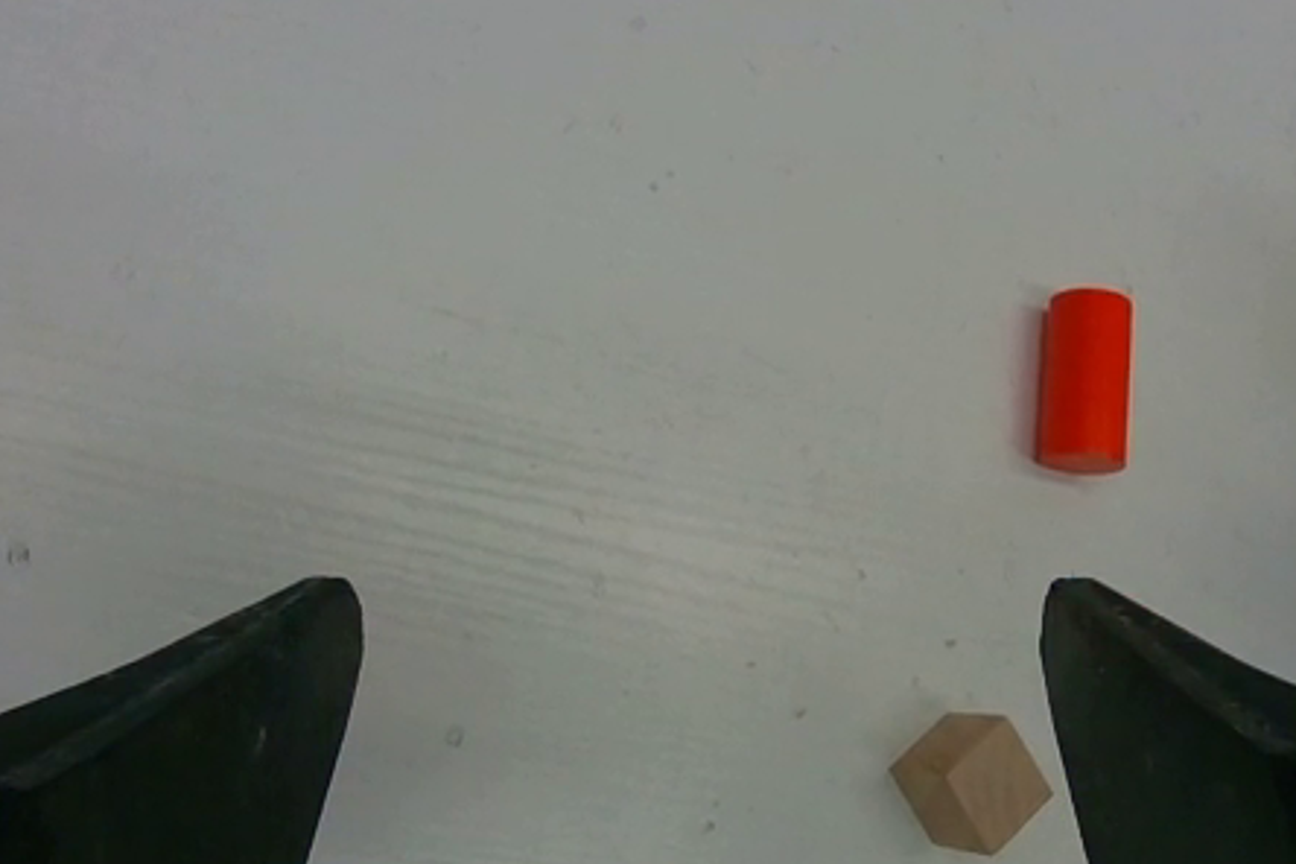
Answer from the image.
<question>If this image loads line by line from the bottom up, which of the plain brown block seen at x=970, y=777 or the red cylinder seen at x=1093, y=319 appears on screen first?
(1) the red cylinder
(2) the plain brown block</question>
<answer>2</answer>
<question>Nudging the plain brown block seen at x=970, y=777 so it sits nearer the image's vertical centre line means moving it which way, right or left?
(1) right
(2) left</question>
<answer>2</answer>
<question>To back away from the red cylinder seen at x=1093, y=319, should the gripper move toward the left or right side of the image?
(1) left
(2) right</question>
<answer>1</answer>
